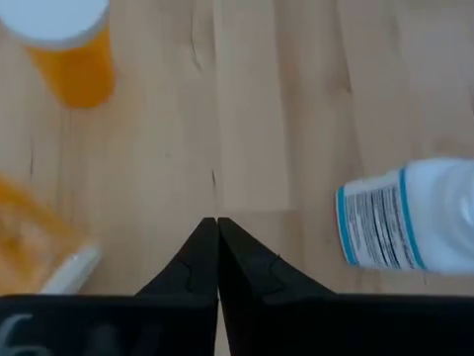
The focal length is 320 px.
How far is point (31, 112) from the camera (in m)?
0.179
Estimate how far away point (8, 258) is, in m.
0.129
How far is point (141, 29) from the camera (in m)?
0.200
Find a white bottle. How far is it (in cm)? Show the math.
Position in the image: (426, 227)
Edges: (419, 160), (423, 270)
Size in the image = √((423 − 419)² + (270 − 160)²) = 110 px
True size ≈ 4.9 cm
Depth = focal length × true size ÷ size in the image = 320 × 4.9 ÷ 110 = 14.3 cm
